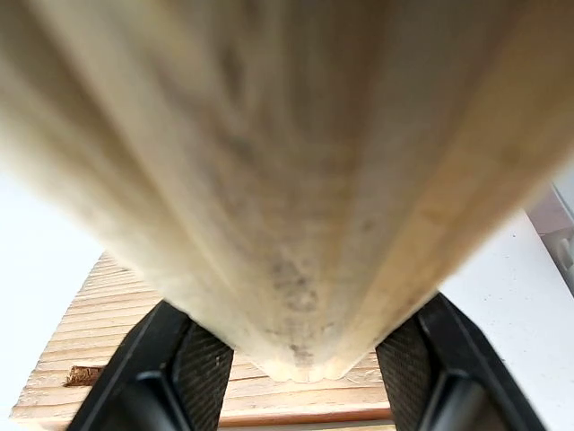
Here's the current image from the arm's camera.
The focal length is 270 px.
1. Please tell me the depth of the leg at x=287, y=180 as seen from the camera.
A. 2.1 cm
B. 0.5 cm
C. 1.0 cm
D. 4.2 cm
D
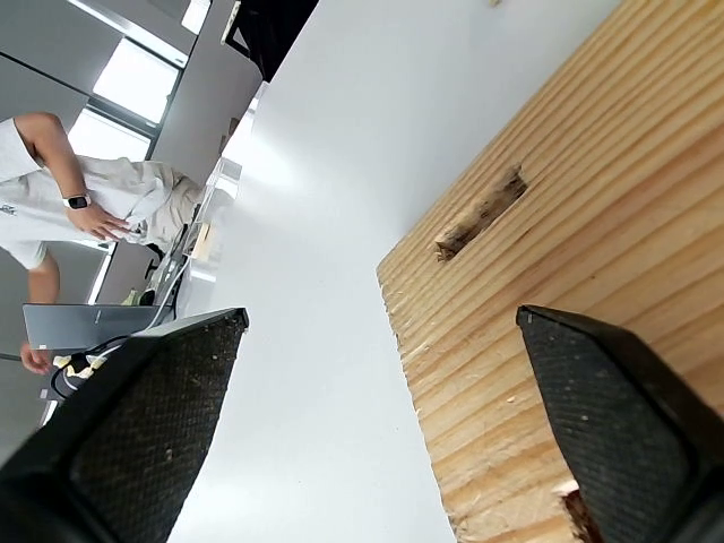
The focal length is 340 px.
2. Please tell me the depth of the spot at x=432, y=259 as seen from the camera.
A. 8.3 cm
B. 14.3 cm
B
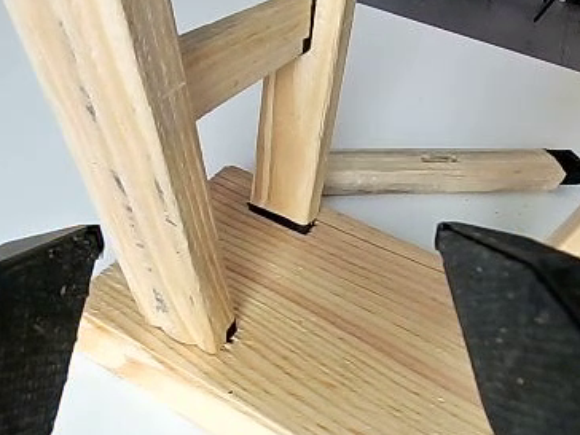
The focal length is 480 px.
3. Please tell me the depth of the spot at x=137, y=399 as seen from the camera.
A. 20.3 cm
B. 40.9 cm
A
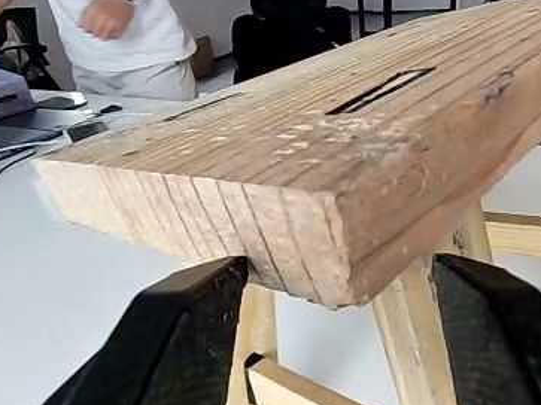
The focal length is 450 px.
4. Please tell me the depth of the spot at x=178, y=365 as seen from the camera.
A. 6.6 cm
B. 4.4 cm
A
